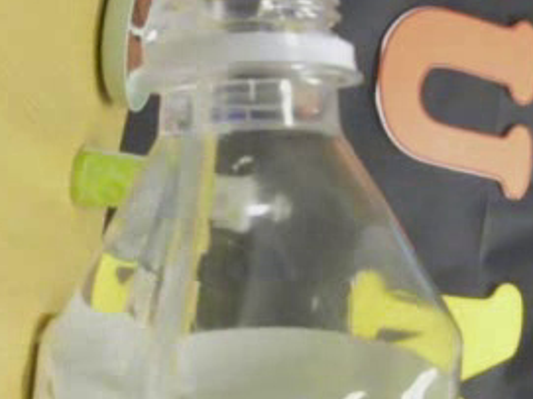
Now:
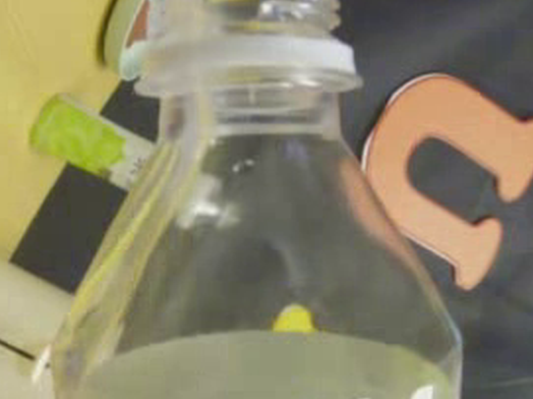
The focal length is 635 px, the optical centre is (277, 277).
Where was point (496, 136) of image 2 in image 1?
[492, 48]
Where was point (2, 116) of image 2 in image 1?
[43, 186]
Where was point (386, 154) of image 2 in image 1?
[396, 95]
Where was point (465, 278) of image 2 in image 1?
[512, 189]
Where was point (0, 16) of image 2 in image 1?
[7, 93]
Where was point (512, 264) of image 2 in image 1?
out of view
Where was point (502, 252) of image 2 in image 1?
out of view
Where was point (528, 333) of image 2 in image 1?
out of view
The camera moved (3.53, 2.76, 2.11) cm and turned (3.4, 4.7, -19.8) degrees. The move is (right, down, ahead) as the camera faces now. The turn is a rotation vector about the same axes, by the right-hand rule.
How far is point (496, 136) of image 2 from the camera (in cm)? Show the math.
Match in image 1: (492, 48)
Lens distortion: too large to triangulate
Estimated depth ≈ 95.0 cm
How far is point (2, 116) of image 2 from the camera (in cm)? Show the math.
Match in image 1: (43, 186)
Lens distortion: too large to triangulate
Estimated depth ≈ 57.9 cm
